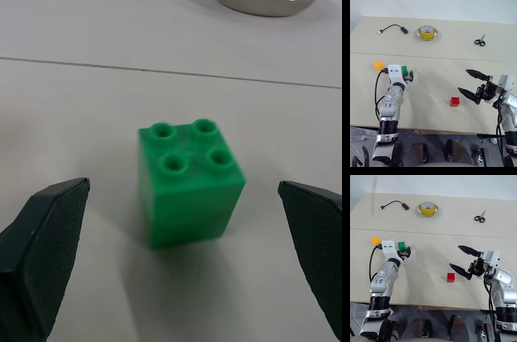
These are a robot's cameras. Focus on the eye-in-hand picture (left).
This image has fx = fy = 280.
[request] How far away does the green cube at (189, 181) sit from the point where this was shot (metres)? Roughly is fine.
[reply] 0.10 metres
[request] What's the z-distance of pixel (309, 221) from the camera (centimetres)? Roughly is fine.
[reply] 8 centimetres
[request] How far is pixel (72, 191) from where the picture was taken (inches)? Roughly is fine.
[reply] 3 inches
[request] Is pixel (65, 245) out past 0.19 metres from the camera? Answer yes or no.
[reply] No
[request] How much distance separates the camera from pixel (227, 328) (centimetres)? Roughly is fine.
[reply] 10 centimetres
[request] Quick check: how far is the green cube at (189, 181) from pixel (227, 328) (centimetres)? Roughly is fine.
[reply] 5 centimetres
